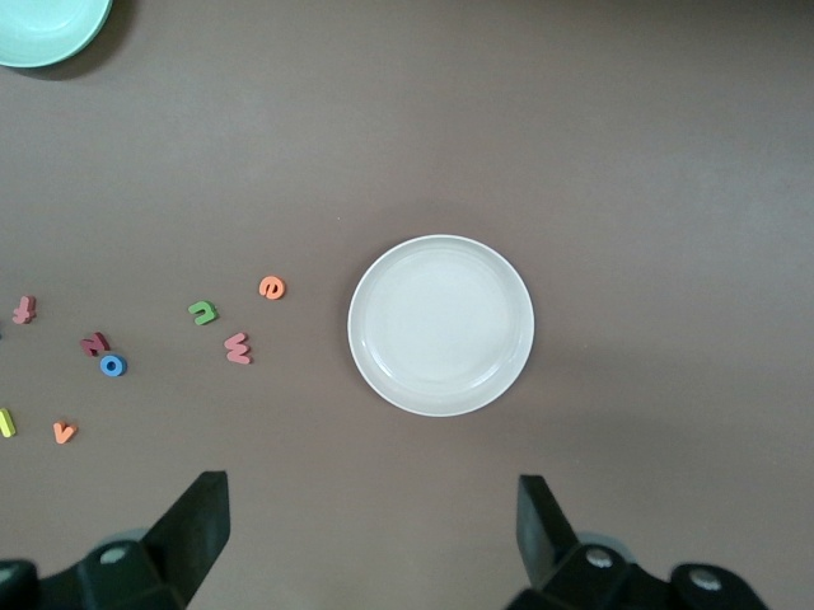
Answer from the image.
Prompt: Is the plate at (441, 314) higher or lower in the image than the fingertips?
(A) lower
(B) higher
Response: B

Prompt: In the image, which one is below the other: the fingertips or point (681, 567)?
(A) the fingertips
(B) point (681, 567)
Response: B

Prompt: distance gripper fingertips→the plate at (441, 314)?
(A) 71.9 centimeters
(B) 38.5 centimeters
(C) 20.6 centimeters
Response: B

